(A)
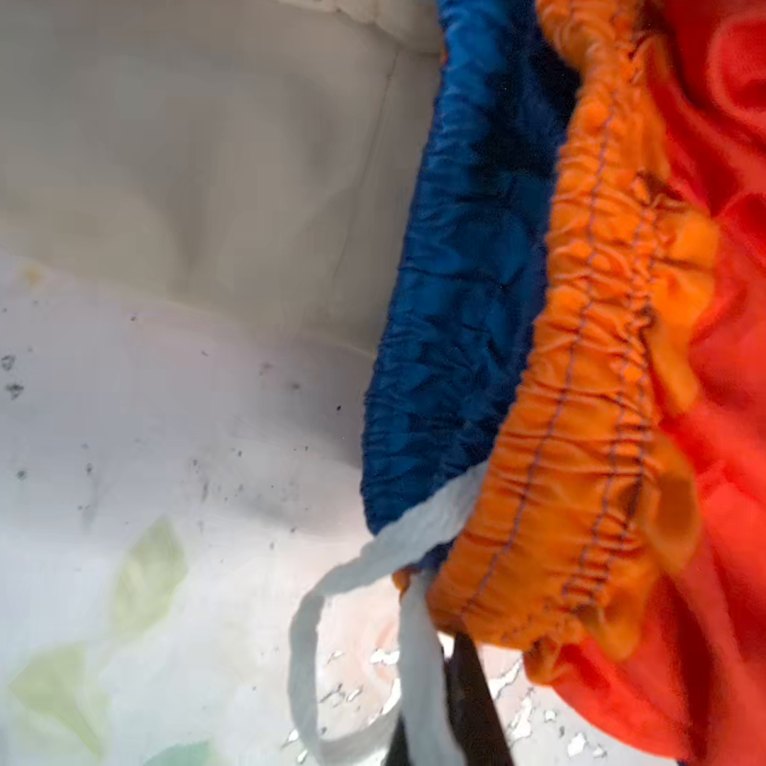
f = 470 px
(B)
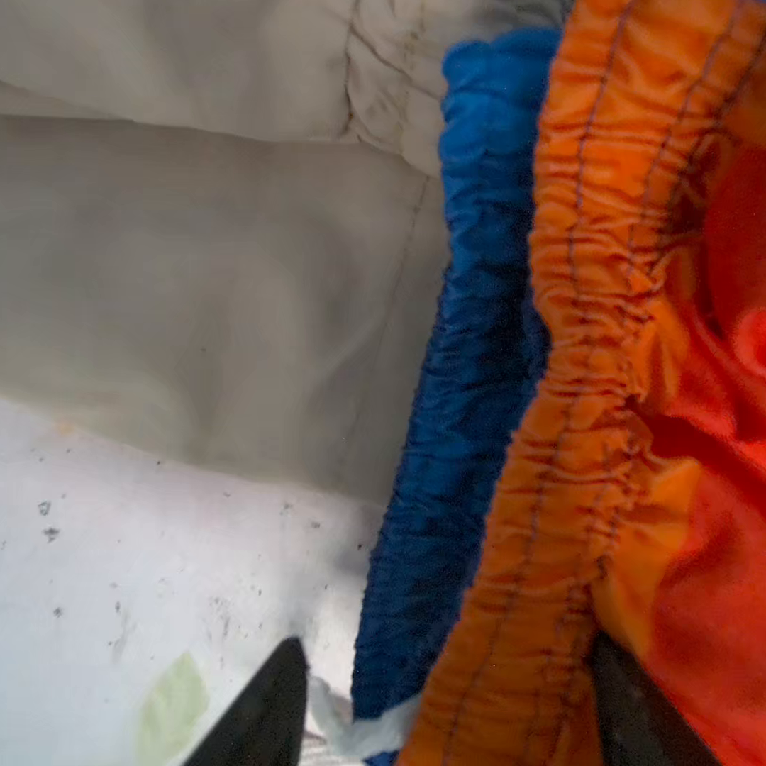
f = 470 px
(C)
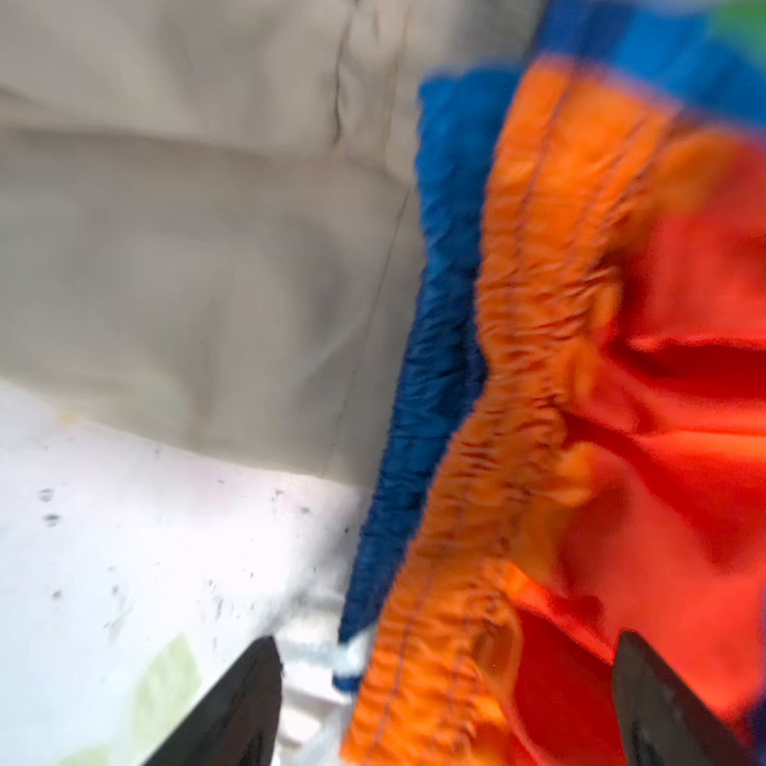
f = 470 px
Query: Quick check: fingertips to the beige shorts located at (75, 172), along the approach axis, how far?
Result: 2.6 in
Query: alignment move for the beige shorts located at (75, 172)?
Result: left: 3.5 in and up: 3.0 in
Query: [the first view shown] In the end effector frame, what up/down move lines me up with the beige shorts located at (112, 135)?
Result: up: 3.3 in
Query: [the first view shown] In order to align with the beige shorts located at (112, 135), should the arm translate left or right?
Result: left
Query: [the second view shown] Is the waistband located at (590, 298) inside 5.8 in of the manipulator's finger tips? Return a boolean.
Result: true
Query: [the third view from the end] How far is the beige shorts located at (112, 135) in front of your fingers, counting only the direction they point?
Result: 2.6 in
